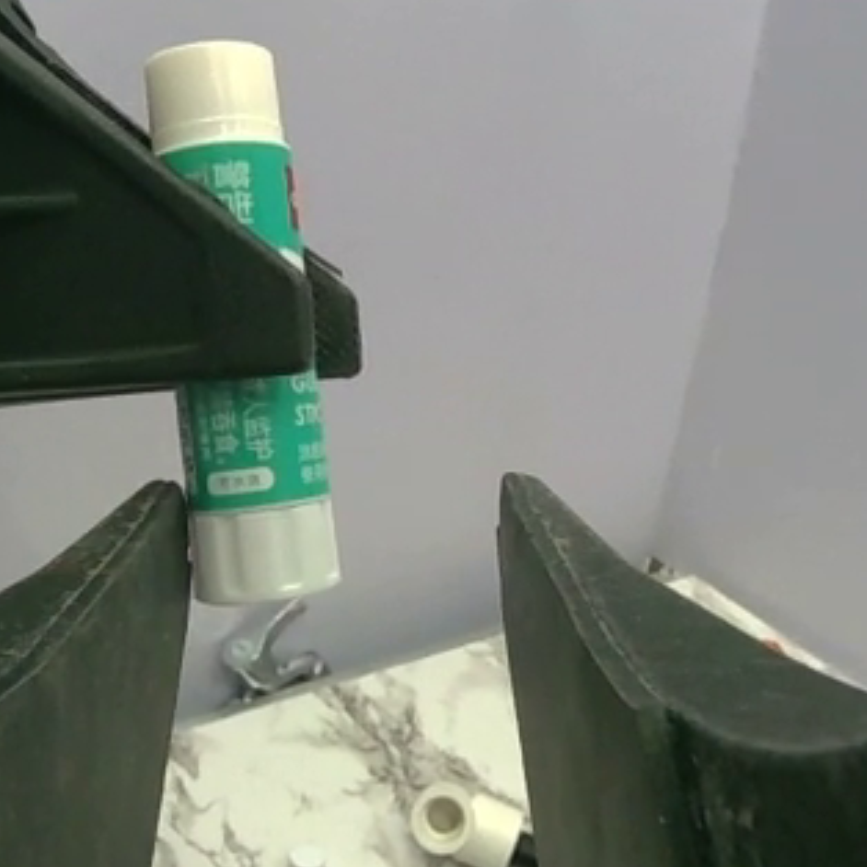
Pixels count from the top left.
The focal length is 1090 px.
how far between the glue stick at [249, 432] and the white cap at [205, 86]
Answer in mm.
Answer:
46 millimeters
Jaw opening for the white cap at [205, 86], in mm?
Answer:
18 millimeters
